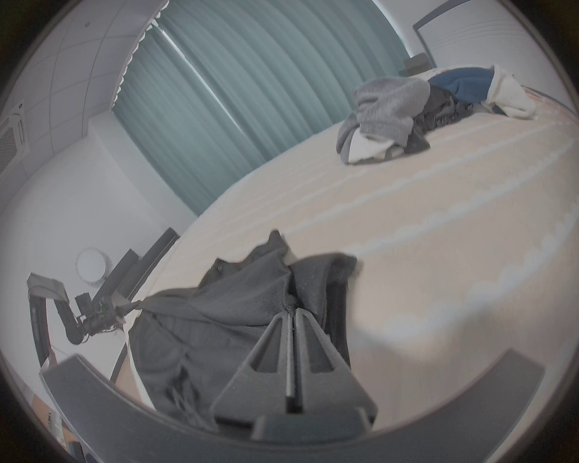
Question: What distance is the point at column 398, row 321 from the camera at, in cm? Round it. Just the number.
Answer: 8

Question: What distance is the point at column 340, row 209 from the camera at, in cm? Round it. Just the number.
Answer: 20

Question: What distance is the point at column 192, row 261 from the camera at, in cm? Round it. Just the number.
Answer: 43

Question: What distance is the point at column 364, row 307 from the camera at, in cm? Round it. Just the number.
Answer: 10

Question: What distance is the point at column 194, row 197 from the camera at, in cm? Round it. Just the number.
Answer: 208

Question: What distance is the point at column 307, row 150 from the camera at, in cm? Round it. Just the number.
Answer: 66

